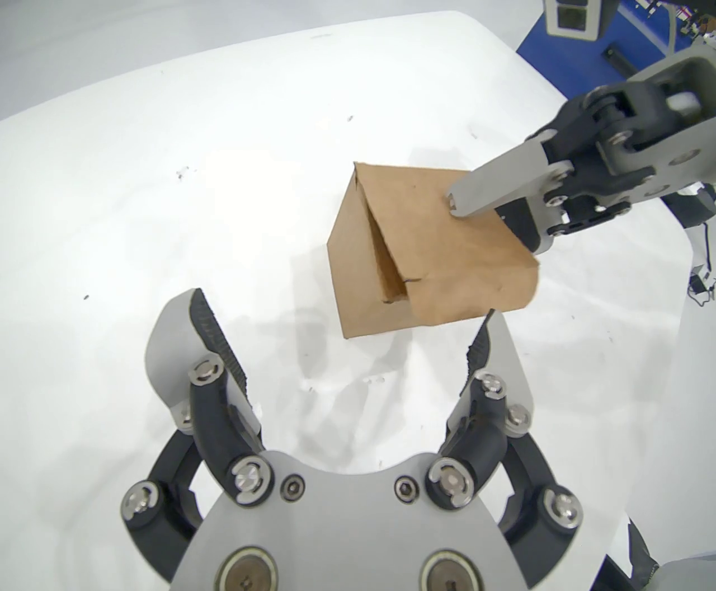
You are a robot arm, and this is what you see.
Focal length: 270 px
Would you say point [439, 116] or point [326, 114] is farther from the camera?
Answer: point [439, 116]
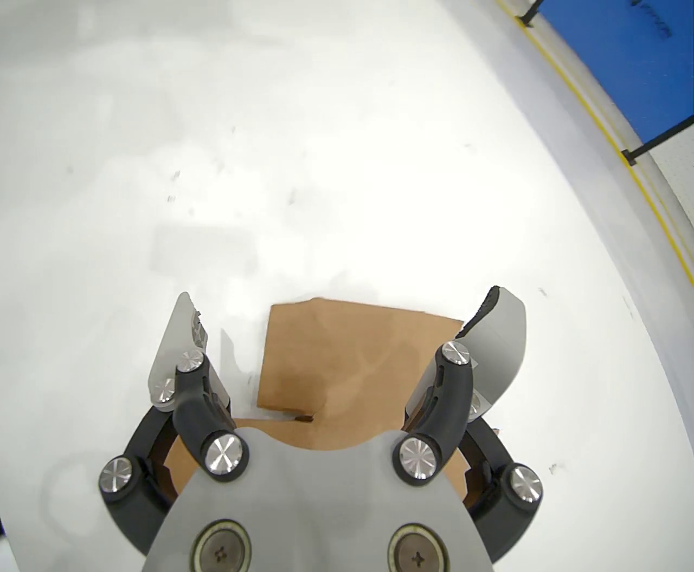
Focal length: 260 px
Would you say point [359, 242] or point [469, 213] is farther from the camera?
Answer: point [469, 213]
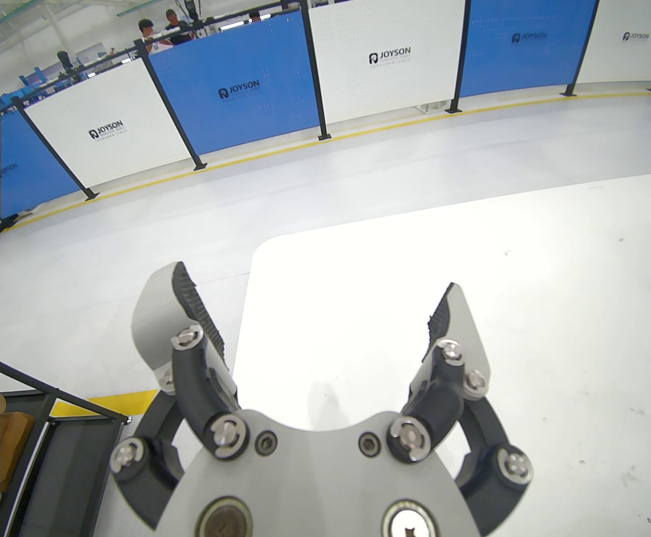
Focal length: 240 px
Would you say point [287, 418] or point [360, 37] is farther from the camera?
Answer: point [360, 37]
